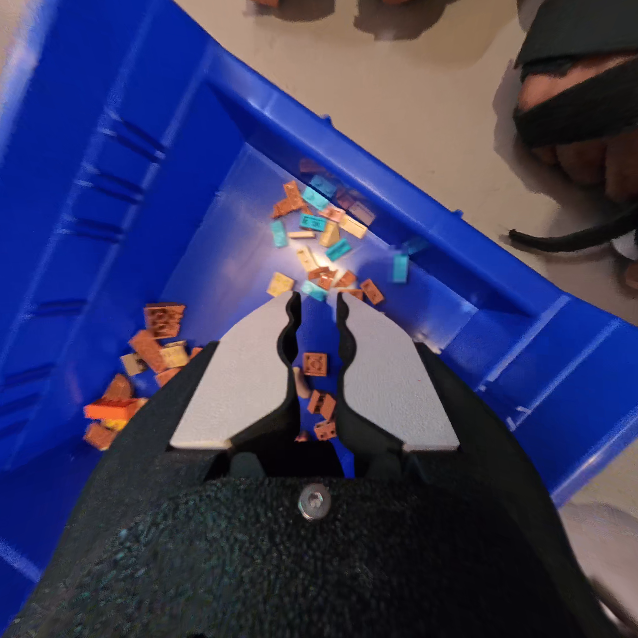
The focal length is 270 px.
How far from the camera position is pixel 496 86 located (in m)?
0.15

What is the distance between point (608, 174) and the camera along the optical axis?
0.404ft

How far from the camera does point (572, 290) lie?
16.5cm

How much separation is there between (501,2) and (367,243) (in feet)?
0.48

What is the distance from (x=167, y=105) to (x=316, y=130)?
68 millimetres

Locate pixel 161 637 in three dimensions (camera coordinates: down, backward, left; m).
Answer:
(0.042, -0.036, 0.021)

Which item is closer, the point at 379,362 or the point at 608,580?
the point at 379,362

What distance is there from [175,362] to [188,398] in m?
0.14

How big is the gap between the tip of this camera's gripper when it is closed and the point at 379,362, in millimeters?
66

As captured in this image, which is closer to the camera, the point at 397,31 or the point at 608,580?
the point at 397,31

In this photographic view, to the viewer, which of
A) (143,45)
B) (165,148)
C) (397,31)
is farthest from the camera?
(397,31)

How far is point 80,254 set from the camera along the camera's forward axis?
0.13 metres

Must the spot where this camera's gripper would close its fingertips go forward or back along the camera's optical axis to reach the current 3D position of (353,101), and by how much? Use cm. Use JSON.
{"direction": "forward", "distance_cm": 2.2}

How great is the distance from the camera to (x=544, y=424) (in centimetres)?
9.3

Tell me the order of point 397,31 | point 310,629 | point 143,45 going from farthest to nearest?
point 397,31 > point 143,45 > point 310,629

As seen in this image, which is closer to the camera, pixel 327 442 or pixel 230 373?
pixel 230 373

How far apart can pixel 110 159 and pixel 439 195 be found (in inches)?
6.82

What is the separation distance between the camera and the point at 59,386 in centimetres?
17.4

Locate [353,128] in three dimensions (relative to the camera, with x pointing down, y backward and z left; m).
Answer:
(-0.118, -0.166, -0.022)

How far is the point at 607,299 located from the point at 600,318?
0.10m

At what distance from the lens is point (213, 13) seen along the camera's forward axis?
165 millimetres

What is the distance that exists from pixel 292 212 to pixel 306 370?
10.7cm

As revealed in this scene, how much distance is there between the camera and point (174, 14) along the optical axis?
10.4 centimetres

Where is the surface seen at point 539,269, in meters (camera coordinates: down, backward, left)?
(-0.031, -0.166, -0.136)

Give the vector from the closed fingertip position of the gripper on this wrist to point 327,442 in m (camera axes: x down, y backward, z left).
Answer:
(0.102, -0.053, -0.007)

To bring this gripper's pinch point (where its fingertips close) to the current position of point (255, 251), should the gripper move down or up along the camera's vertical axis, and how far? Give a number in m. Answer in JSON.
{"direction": "up", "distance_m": 0.035}

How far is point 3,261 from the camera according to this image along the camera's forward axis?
0.362 feet
